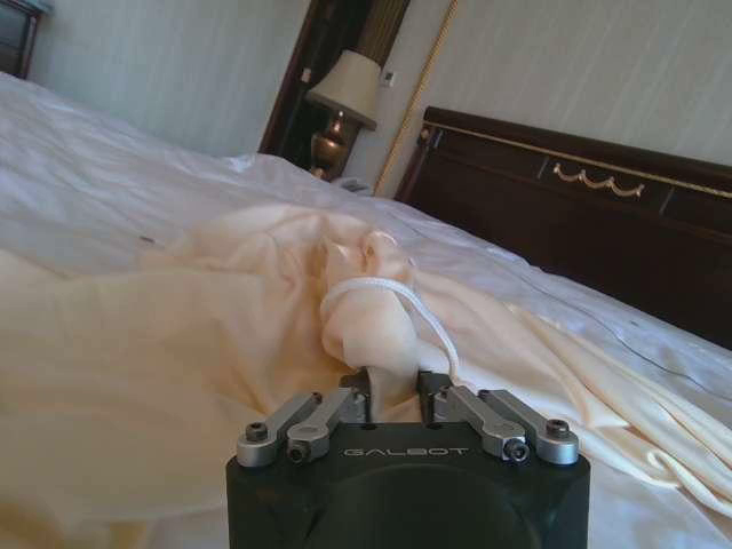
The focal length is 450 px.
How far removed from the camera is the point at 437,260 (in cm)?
85.4

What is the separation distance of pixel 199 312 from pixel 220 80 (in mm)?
3599

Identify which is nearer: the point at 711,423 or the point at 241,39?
the point at 711,423

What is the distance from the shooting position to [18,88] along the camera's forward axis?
1055 millimetres

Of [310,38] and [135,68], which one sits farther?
[310,38]

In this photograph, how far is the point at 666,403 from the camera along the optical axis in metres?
0.400

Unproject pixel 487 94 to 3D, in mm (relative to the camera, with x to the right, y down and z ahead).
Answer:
(574, -898, 2163)

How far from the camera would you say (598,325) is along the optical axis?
0.742 meters

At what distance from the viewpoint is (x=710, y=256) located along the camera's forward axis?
1400 mm

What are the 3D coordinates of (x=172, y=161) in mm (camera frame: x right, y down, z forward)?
(-440, -267, 1006)

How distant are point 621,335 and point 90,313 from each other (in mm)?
766

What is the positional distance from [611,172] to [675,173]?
206mm

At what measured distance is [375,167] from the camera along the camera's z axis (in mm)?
2649

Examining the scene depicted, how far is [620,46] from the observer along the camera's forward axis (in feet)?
5.752

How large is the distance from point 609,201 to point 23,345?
1.811 meters

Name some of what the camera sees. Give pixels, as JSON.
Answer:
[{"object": "white cord", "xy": [378, 283]}]

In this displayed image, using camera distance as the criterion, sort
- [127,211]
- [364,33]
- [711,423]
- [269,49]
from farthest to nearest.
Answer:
[269,49] > [364,33] > [127,211] > [711,423]

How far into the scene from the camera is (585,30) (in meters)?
1.867
